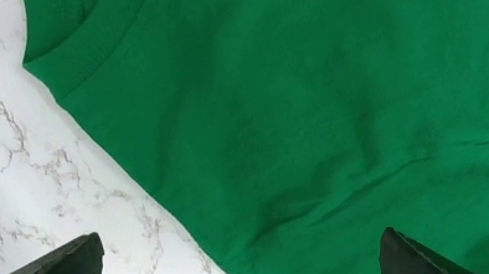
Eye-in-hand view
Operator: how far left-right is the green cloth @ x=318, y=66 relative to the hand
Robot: 3.6 cm to the right.
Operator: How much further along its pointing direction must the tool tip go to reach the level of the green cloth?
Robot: ~10.2 cm.
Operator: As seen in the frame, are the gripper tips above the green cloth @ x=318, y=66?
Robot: No.
